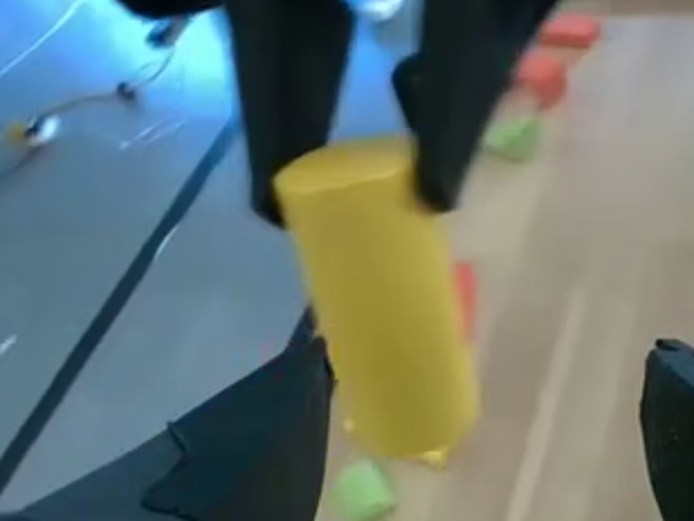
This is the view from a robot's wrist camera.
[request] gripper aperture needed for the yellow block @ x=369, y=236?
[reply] 1.1 inches
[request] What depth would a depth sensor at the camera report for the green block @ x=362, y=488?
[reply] 17.7 inches
